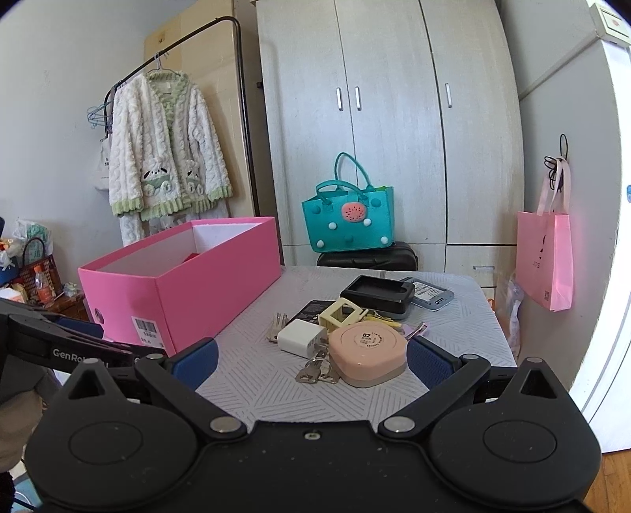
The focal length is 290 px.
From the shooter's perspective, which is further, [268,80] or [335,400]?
[268,80]

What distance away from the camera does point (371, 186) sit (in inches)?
43.48

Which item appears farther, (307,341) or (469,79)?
(469,79)

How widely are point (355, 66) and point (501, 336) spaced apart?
43.37 inches

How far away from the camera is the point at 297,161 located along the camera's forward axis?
45.18 inches

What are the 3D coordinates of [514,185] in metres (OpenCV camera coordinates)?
(0.822, -0.354, 0.937)

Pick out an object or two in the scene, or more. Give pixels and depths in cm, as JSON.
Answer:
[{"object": "black charger dock", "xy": [377, 294], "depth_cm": 38.7}, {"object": "white charger cube", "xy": [302, 337], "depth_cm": 30.9}, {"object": "fluffy robe", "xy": [166, 150], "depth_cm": 101.9}, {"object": "round pink case", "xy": [367, 349], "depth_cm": 26.6}, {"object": "cream clip", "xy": [341, 314], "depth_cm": 35.0}]

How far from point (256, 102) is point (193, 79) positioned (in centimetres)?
42.2

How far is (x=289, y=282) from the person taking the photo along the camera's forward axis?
1.651 ft

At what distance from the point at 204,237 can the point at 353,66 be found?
91.3 cm

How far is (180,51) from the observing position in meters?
1.187

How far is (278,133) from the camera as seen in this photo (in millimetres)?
1124

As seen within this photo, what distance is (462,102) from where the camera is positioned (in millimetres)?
882

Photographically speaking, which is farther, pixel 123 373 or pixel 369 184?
pixel 369 184

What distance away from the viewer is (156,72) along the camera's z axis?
3.000ft

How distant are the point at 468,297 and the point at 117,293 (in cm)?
47.6

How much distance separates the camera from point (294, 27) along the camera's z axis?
36.26 inches

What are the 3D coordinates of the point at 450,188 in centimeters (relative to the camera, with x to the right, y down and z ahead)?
(54.5, -33.3, 102.5)
